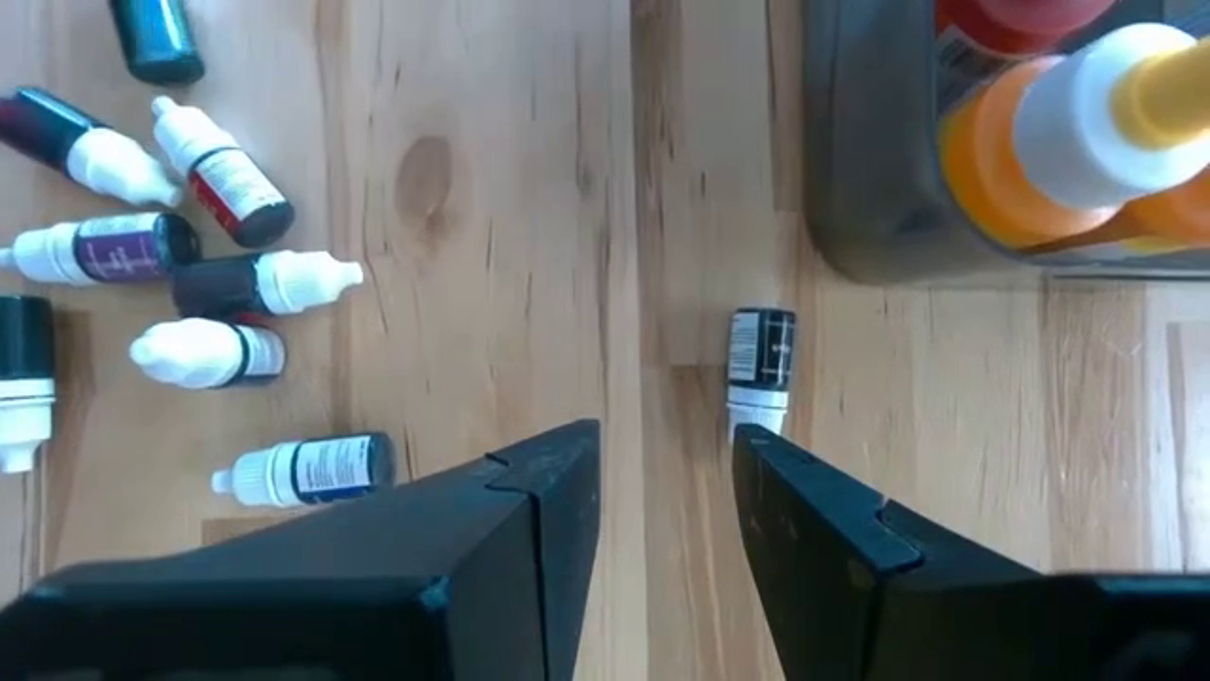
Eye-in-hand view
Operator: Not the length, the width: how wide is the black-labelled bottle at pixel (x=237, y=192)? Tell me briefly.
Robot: Just about 0.017m.
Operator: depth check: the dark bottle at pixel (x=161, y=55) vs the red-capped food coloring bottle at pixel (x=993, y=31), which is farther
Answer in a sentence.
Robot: That would be the dark bottle.
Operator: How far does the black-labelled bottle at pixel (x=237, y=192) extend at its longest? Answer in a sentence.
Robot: I make the black-labelled bottle at pixel (x=237, y=192) about 0.051m.
